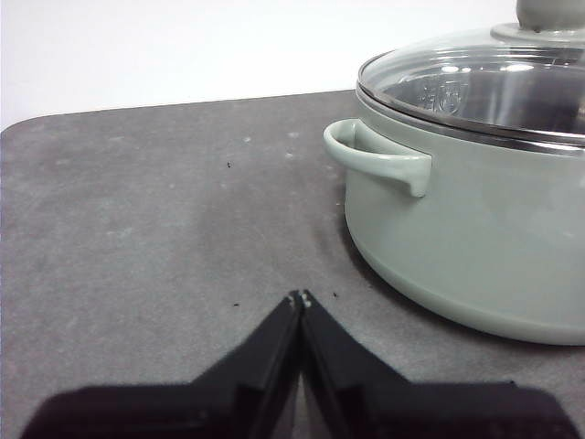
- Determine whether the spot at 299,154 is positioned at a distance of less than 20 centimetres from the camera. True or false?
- false
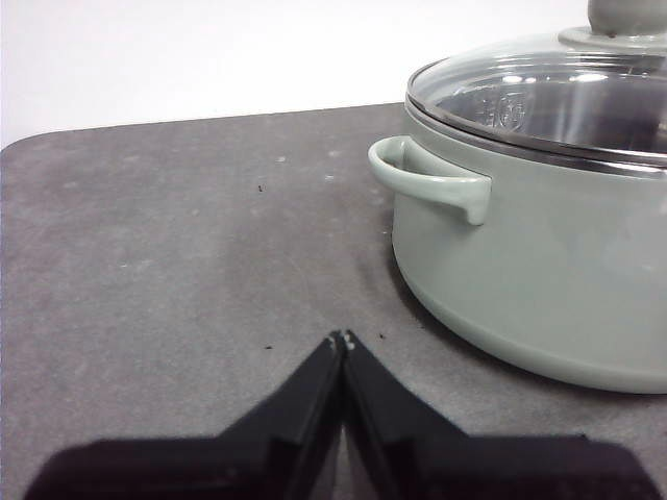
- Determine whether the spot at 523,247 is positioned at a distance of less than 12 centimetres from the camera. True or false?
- false
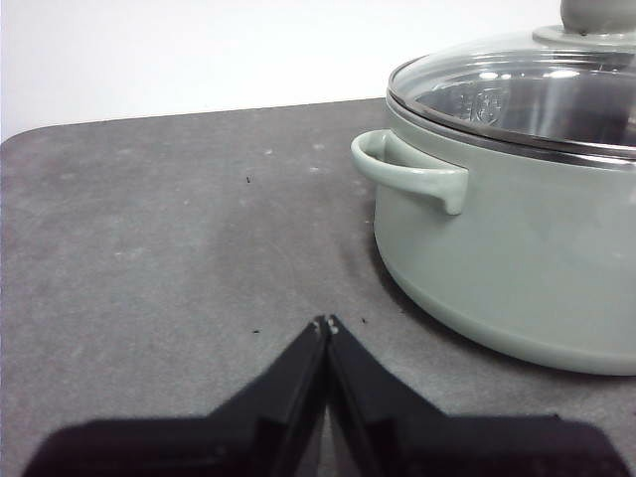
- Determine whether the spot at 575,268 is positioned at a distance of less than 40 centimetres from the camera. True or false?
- true
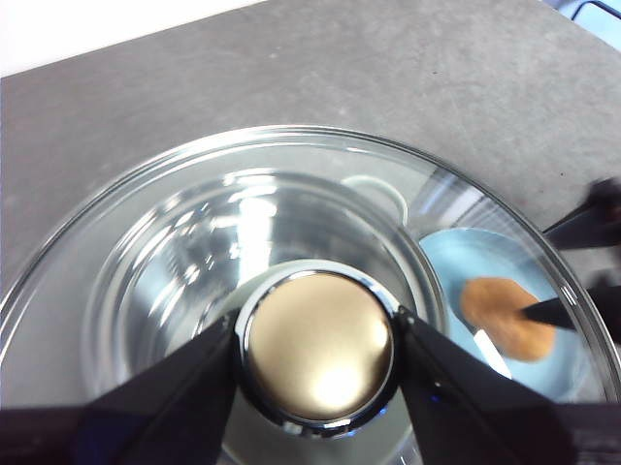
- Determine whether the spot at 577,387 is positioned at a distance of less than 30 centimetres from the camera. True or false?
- false
